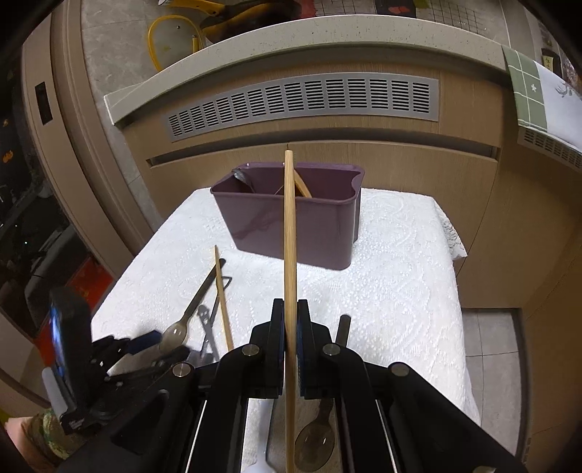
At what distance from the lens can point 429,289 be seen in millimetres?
234

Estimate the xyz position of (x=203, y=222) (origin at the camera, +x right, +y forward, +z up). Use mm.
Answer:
(-173, 421, 48)

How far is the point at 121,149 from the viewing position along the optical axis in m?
0.49

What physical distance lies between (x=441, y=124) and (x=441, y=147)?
4.9 centimetres

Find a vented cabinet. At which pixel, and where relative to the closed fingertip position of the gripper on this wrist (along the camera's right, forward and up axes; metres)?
[302,102], offset (0.021, 0.214, 0.297)

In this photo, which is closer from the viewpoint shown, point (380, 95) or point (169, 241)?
point (380, 95)

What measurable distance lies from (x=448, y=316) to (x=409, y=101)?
0.34 m

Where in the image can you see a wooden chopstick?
(288,233)

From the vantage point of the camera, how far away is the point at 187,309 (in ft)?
0.90

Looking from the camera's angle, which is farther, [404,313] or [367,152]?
[367,152]

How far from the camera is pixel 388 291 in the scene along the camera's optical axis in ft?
0.81

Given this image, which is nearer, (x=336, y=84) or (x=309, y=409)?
(x=309, y=409)

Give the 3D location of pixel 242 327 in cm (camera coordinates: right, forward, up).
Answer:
(-5.6, 24.5, -9.4)

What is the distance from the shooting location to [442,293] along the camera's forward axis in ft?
0.73

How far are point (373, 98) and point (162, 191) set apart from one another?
63.0cm

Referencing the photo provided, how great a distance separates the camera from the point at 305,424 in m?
0.16

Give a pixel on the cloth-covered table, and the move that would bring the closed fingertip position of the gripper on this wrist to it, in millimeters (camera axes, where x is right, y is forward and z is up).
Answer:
(393, 277), offset (129, 130, -1)

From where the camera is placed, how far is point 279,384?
6.3 centimetres

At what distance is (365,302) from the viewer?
243mm

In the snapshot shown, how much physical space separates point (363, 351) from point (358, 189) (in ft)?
0.55
